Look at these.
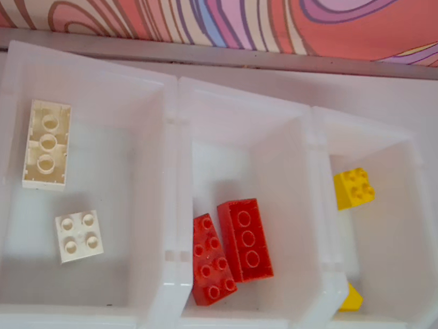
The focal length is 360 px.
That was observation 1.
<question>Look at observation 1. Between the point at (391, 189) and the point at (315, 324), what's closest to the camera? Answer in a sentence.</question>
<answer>When the point at (391, 189) and the point at (315, 324) are compared by distance to the camera, the closer is the point at (315, 324).</answer>
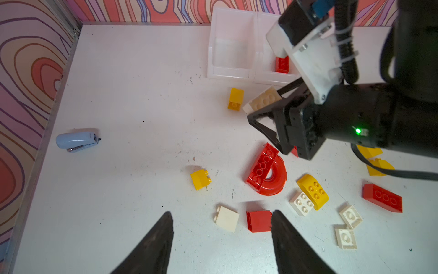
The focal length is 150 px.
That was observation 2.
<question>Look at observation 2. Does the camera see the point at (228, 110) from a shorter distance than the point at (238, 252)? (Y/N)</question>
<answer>N</answer>
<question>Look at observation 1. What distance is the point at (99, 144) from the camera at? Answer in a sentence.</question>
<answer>The camera sees the point at (99, 144) at a depth of 30.3 cm.</answer>
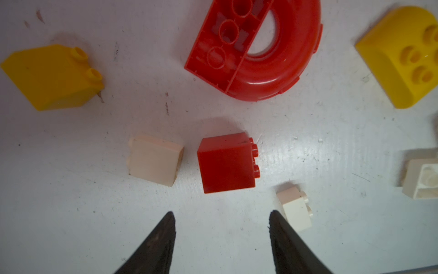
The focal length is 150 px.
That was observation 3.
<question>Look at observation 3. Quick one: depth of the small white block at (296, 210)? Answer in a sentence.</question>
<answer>The small white block at (296, 210) sits 13.4 cm from the camera.</answer>
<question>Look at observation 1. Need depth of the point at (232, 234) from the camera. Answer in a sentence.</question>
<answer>Seen from the camera, the point at (232, 234) lies at a depth of 31.5 cm.</answer>
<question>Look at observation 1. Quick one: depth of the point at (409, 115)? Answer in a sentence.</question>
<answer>Seen from the camera, the point at (409, 115) lies at a depth of 52.1 cm.</answer>
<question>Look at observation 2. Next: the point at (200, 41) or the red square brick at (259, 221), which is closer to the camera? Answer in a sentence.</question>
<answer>From the camera's viewpoint, the closer of the point at (200, 41) and the red square brick at (259, 221) is the red square brick at (259, 221).</answer>
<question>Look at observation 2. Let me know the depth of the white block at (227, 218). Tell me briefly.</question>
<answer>The white block at (227, 218) sits 28.9 cm from the camera.</answer>
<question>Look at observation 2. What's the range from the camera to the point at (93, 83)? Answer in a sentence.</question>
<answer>Measured from the camera, the point at (93, 83) is 38.4 cm away.</answer>
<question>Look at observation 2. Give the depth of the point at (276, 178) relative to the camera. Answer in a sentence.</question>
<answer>The distance from the camera to the point at (276, 178) is 33.3 cm.</answer>
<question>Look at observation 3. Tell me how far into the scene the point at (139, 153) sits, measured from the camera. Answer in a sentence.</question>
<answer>In camera coordinates, the point at (139, 153) has a depth of 12.2 cm.</answer>
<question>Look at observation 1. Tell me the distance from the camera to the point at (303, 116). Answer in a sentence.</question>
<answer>The distance between the lens and the point at (303, 116) is 31.9 cm.</answer>
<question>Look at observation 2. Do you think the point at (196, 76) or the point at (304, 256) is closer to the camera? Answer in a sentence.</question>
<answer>Out of the point at (196, 76) and the point at (304, 256), closest to the camera is the point at (304, 256).</answer>
